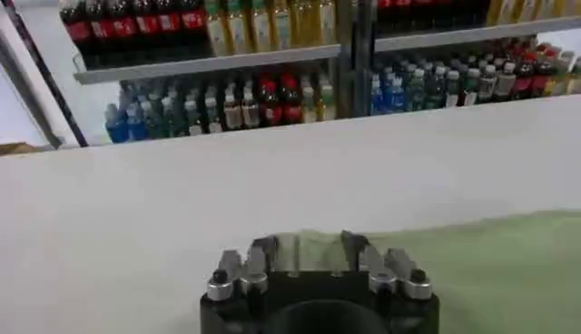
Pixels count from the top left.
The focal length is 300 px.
(1) Can you see whether the spot at <186, 31> or the spot at <196, 241> is farther from the camera?
Solution: the spot at <186, 31>
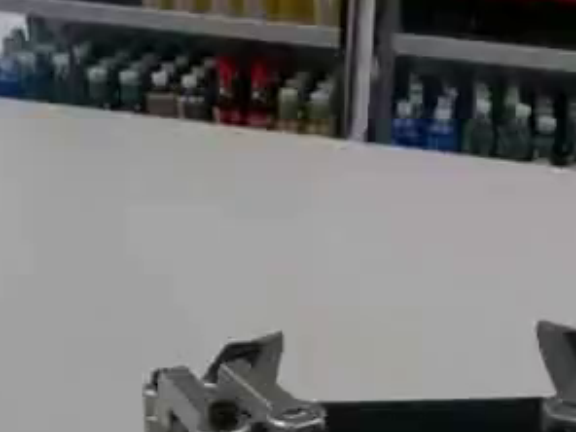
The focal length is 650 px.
(2) Can you see whether the spot at <259, 90> or the spot at <152, 257> is farther from the camera?
Solution: the spot at <259, 90>
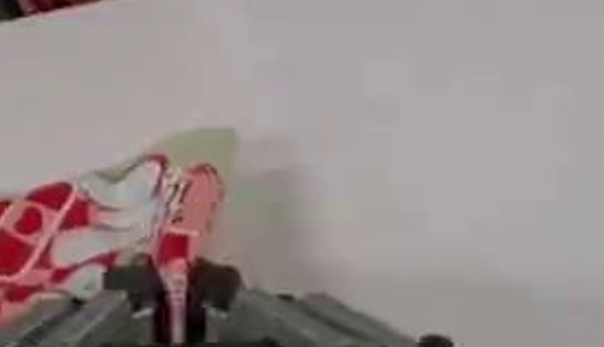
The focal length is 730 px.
(3) Can you see whether the spot at <23, 218> or the spot at <181, 66> is farther from the camera?
Solution: the spot at <181, 66>
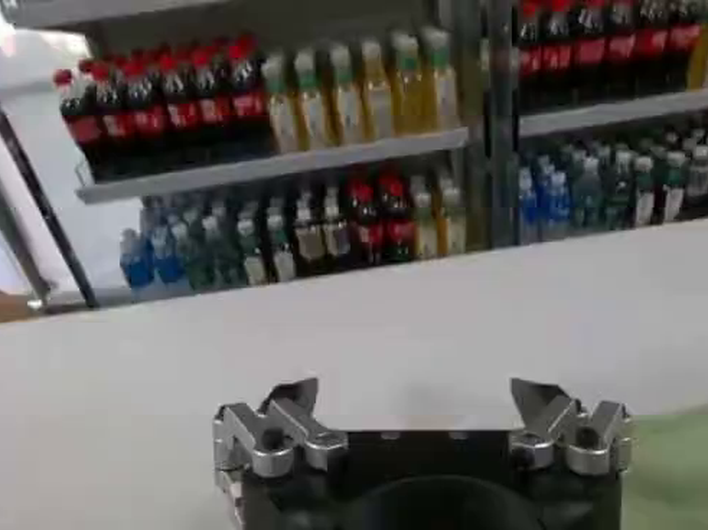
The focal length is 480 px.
(4) Can you see whether the spot at <143, 373> or the spot at <293, 259> is farther from the camera?
Solution: the spot at <293, 259>
